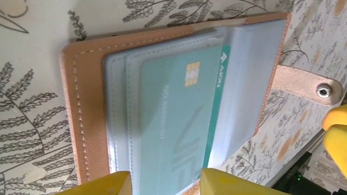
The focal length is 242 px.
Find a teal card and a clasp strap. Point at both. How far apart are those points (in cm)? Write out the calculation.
Teal card: pixel (178, 130), depth ≈ 11.7 cm
Clasp strap: pixel (309, 85), depth ≈ 17.7 cm
Gap in the image plane ≈ 10.3 cm
Depth gap = 17.7 − 11.7 = 6.0 cm
Straight-line distance = √(gap in the image plane² + depth gap²) = √(10.3² + 6.0²) = 11.9 cm
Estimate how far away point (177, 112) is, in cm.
11.0
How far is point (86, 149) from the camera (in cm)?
9.0
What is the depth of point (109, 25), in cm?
8.3
